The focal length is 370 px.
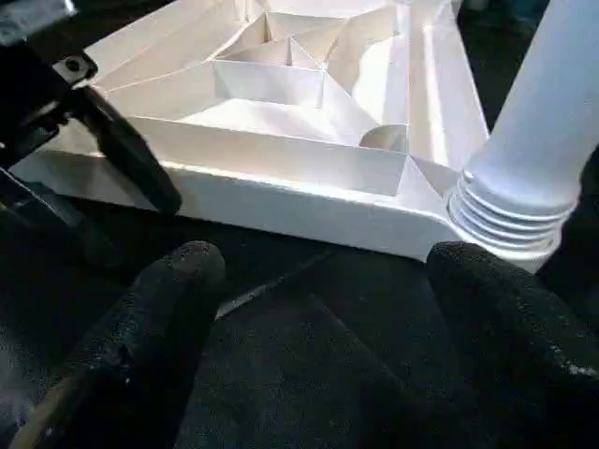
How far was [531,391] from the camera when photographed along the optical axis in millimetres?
64

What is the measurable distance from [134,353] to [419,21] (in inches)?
20.50

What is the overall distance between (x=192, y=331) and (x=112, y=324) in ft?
0.056

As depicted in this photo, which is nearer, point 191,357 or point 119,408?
point 119,408

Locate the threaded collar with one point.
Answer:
(509, 220)

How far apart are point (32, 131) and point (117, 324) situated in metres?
0.186

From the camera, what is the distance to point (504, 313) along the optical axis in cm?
7.2

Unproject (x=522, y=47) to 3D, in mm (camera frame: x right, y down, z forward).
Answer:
(287, -230, 471)

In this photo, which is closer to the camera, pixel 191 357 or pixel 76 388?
pixel 76 388

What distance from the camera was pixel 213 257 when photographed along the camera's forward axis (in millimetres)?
92

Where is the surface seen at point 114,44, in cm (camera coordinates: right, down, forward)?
(-17.0, -16.9, 34.2)

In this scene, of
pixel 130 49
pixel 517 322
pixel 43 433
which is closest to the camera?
pixel 43 433

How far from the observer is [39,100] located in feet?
0.647

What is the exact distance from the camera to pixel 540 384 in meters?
0.062

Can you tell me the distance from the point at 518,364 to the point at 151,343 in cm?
6.7

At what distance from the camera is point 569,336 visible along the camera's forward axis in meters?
0.063

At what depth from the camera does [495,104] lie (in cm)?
36.0

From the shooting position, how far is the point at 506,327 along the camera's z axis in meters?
0.071
